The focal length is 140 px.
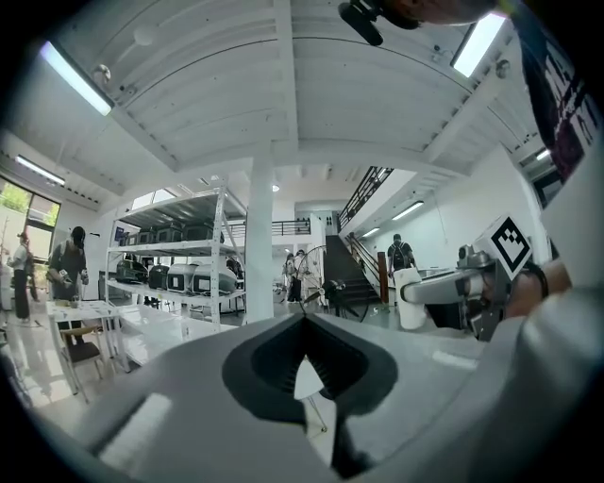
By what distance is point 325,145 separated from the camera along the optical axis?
1.600m

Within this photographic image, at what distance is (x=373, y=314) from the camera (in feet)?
7.960

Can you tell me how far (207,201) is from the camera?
1125 millimetres

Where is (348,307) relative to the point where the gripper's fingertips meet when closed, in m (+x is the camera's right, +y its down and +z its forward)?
(0.348, 0.451, 0.924)

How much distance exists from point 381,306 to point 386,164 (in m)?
2.855

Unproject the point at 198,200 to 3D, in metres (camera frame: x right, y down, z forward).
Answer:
(-0.929, -0.379, 1.074)

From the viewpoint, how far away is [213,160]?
1601 mm

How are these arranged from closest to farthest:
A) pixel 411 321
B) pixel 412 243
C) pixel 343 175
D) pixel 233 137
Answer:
1. pixel 411 321
2. pixel 233 137
3. pixel 412 243
4. pixel 343 175

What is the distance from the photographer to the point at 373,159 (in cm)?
165.3

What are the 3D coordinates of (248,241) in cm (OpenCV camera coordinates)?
(-54.1, -1.0, 136.1)

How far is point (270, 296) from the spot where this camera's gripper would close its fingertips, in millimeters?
1380

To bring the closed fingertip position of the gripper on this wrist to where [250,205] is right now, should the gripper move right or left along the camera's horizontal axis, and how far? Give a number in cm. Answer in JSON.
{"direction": "left", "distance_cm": 56.5}

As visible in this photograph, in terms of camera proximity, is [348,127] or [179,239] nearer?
[179,239]

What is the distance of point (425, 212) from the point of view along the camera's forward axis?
291.6 cm

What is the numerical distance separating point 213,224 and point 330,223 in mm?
5667

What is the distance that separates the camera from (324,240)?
3299 millimetres

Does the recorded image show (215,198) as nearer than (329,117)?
Yes

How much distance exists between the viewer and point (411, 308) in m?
0.147

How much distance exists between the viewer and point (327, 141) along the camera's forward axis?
1609mm

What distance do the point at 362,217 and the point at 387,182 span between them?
1688 mm

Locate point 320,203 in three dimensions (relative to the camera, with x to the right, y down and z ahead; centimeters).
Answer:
(81.1, -187.7, 655.6)

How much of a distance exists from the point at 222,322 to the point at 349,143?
3603 millimetres

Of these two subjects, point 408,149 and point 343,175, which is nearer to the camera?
point 408,149

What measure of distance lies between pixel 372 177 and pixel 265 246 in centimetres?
369.0

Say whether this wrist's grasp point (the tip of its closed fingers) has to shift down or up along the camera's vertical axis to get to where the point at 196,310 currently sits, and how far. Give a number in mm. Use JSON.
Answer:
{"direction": "down", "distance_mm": 1502}

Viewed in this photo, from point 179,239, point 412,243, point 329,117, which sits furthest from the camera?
point 412,243

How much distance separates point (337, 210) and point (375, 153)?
4978mm
